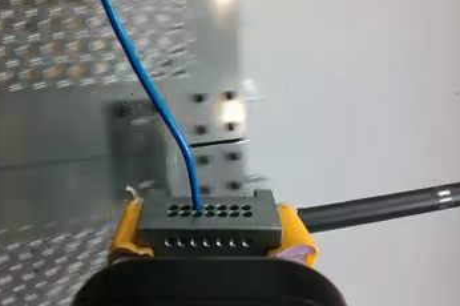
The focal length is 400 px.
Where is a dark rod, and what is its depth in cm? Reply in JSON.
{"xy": [384, 202], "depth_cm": 47.8}
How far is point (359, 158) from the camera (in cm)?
46.0
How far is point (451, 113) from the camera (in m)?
0.474
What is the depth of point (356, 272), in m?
0.482
